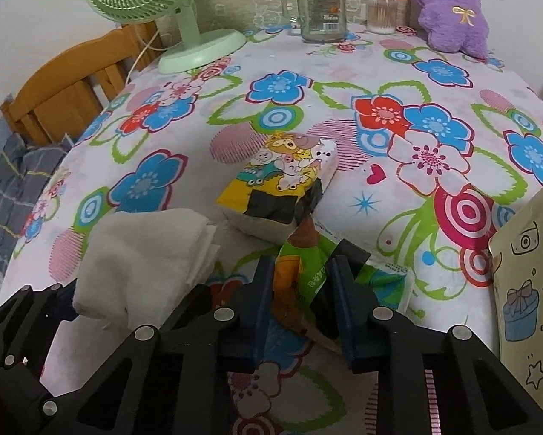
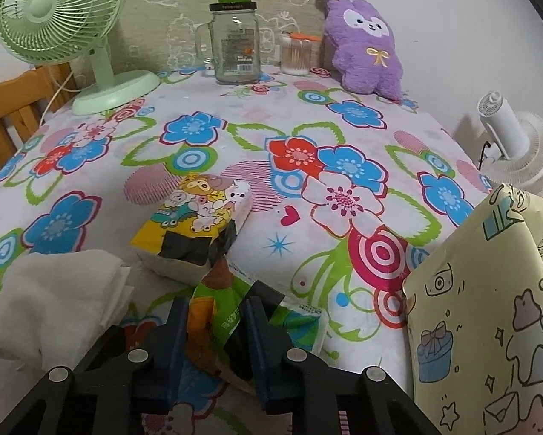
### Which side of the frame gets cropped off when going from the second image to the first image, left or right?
Right

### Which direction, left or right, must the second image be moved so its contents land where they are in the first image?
Right

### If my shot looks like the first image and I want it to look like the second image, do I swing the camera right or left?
Right

